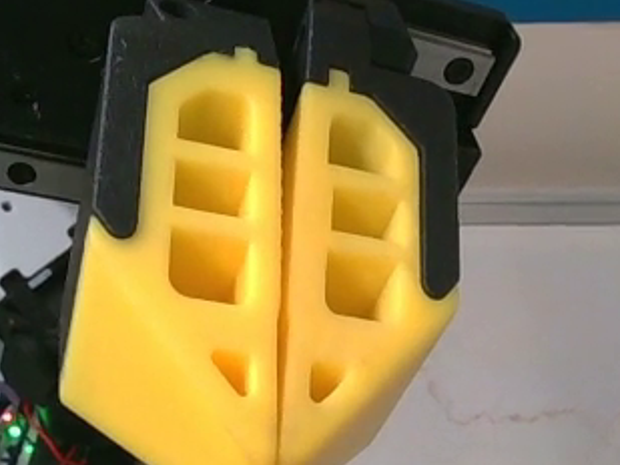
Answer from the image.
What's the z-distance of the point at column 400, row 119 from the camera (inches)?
4.9 in
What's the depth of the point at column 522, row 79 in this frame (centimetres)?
70.3 cm
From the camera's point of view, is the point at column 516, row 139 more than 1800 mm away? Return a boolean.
false
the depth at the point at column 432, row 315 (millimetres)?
109 mm
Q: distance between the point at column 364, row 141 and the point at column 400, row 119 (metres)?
0.007 m
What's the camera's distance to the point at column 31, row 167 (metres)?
0.160 m
